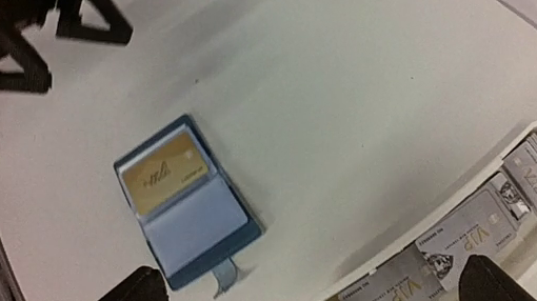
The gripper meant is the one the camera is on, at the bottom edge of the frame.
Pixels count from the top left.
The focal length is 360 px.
Q1. In this wrist-cam shot, is the small blue folding card holder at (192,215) on the left or the right side of the fingers?
A1. Left.

Q2. Distance from the jaw tips to the small blue folding card holder along the approach axis? Measure in cm.
A2. 18.2 cm.

